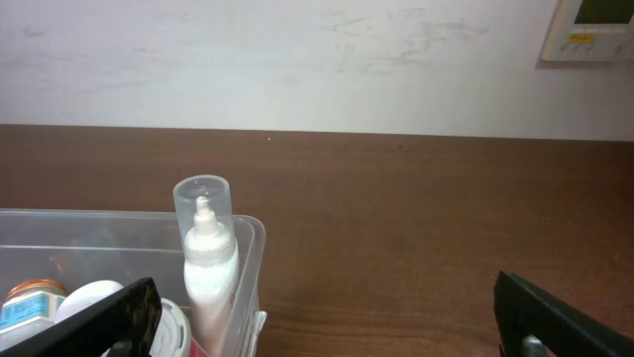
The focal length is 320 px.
From the jaws, how far left or right is the white bottle? Report lengths in inches. No need to be exact. Answer: In the left-right direction, the white bottle is displaced from the claw by 2 in left.
On which side, left or right, of the fingers is the container located at (82, 247)? Answer: The lateral correction needed for the container located at (82, 247) is to the left.
Moving forward 5 in along where it's aimed, does the hand stay short of the white bottle? Write 1 for yes and 0 for no. Answer: 0
How far in front of the tool tip does the container located at (82, 247) sit along the tool axis, ignoring sideways offset? Report lengths in inches. No need to be exact. Answer: The axial distance from the jaws to the container located at (82, 247) is 5 in.
